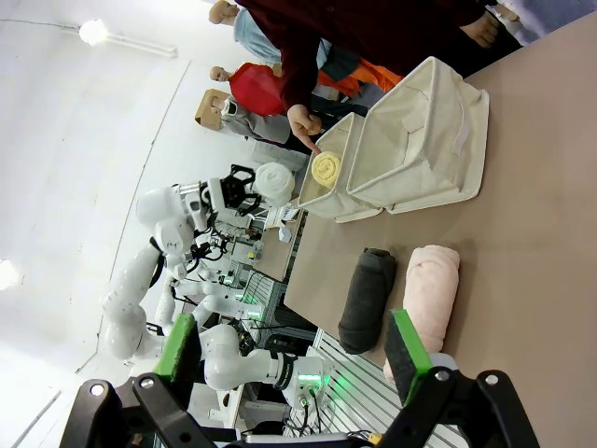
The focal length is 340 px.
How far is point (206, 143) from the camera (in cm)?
454.7
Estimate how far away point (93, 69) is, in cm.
393.3
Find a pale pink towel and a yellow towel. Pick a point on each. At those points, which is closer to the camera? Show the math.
Pale pink towel: at (431, 285), depth ≈ 45.9 cm
Yellow towel: at (326, 168), depth ≈ 77.8 cm
Depths: 45.9 < 77.8
Closer: pale pink towel
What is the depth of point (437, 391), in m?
0.09
